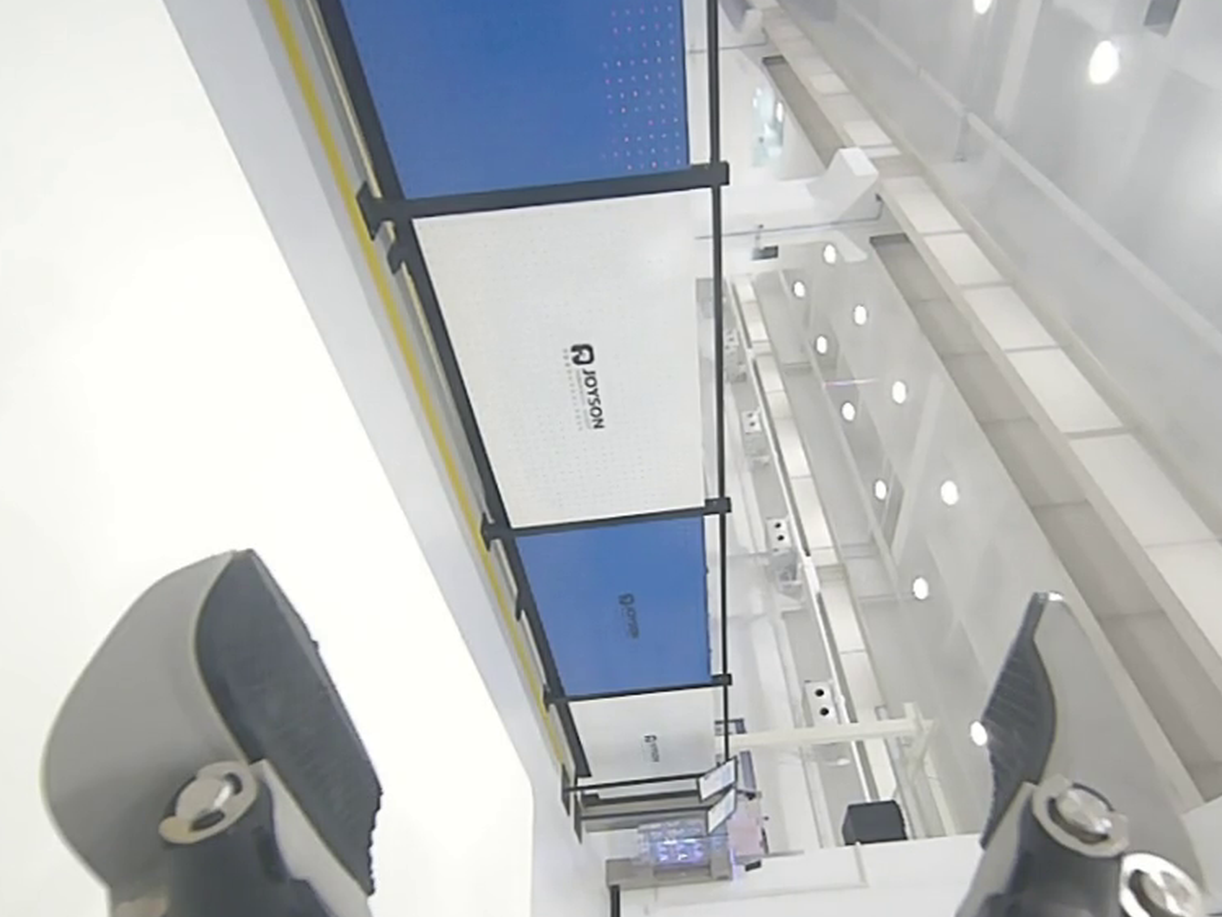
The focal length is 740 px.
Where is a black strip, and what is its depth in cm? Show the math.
Pixel: (692, 178)
Edges: (380, 213), (728, 173)
Apparent size = √((728 − 380)² + (213 − 173)²) = 350 px
Actual size ≈ 100.3 cm
Distance from the camera = focal length × actual size / apparent size = 740 × 100.3 / 350 = 212.1 cm
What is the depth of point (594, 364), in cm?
238.4
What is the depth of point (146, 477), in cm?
30.9
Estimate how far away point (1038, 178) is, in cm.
426.4
